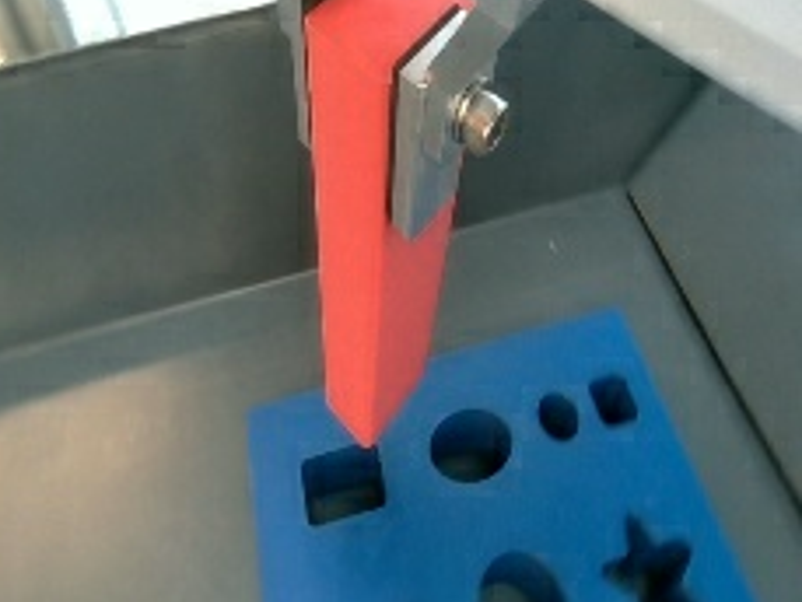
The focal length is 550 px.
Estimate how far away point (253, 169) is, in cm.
37.0
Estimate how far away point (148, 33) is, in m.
0.323
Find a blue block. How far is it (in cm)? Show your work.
Pixel: (544, 467)
Edges: (262, 554), (712, 515)
Apparent size = sqrt((712 - 262)^2 + (554 - 515)^2) = 452 px
Actual size ≈ 22.6 cm
Depth = focal length * actual size / apparent size = 550 * 22.6 / 452 = 27.5 cm
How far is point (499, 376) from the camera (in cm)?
31.1
